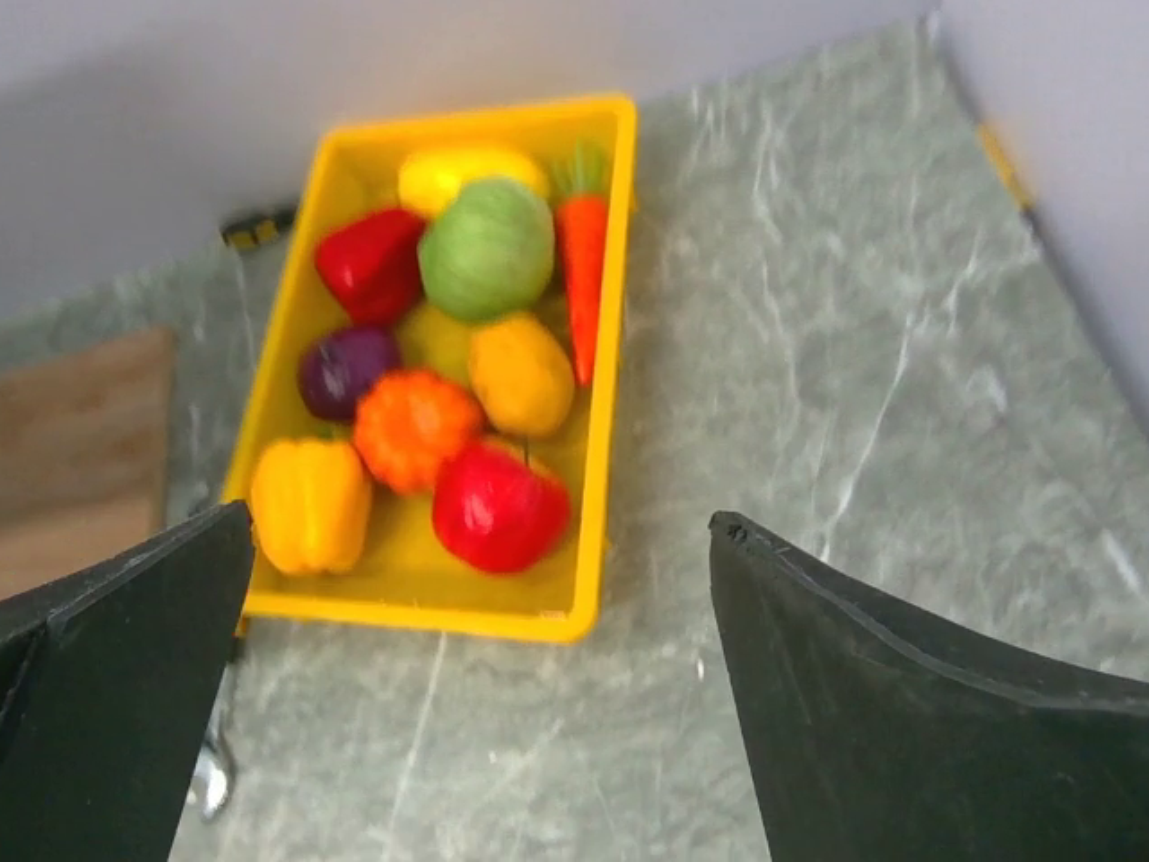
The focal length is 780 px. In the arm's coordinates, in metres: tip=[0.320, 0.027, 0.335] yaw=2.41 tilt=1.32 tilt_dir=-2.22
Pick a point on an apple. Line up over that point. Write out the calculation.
Apple: at (498, 498)
Spot straight below the gripper: (674, 702)
Error right in the picture ≈ -0.079 m
Error up in the picture ≈ 0.103 m
Picture right, in the arm's axes = (cos(yaw), sin(yaw)) = (cos(2.41), sin(2.41)) = (-0.744, 0.668)
Picture up, in the arm's axes = (-sin(yaw), cos(yaw)) = (-0.668, -0.744)
Move = error right · picture right + error up · picture up = -0.079 · (-0.744, 0.668) + 0.103 · (-0.668, -0.744) = (-0.010, -0.129) m
Goal = tip + move = (0.320, 0.027) + (-0.010, -0.129) = (0.310, -0.102) m
Distance to move = √((-0.010)² + (-0.129)²) = 0.129 m
Lined up before moving (within 0.02 m)? 0.129 ≥ 0.02, so no
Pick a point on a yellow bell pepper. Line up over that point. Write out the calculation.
Yellow bell pepper: at (313, 492)
Spot straight below the gripper: (674, 702)
Error right in the picture ≈ -0.200 m
Error up in the picture ≈ 0.121 m
Picture right, in the arm's axes = (cos(yaw), sin(yaw)) = (cos(2.41), sin(2.41)) = (-0.744, 0.668)
Picture up, in the arm's axes = (-sin(yaw), cos(yaw)) = (-0.668, -0.744)
Move = error right · picture right + error up · picture up = -0.200 · (-0.744, 0.668) + 0.121 · (-0.668, -0.744) = (0.068, -0.224) m
Goal = tip + move = (0.320, 0.027) + (0.068, -0.224) = (0.388, -0.197) m
Distance to move = √(0.068² + (-0.224)²) = 0.234 m
Lined up before moving (within 0.02 m)? 0.234 ≥ 0.02, so no
